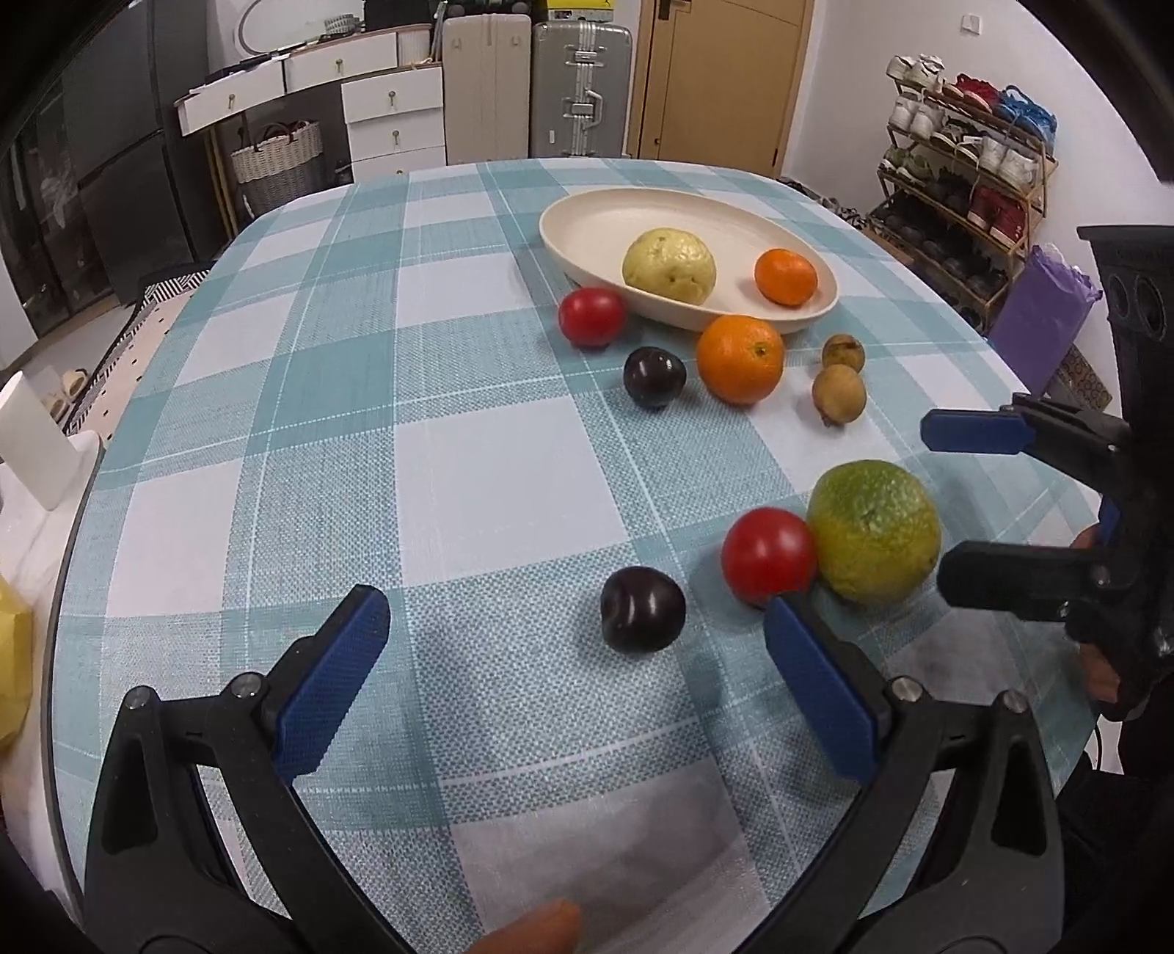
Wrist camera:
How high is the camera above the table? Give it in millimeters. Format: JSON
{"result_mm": 134}
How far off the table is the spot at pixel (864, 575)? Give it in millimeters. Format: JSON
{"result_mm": 30}
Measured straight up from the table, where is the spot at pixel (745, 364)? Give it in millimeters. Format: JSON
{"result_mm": 26}
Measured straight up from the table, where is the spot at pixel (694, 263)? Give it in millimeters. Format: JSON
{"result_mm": 44}
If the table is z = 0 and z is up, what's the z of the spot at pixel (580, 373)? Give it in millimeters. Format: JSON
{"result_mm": 0}
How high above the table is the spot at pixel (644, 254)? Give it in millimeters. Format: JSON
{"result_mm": 42}
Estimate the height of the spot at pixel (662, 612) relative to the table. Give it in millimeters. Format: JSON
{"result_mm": 21}
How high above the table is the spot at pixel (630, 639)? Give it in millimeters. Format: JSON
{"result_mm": 17}
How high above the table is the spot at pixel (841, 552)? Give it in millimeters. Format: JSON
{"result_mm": 29}
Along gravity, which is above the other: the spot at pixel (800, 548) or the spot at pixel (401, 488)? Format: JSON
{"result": "spot at pixel (800, 548)"}
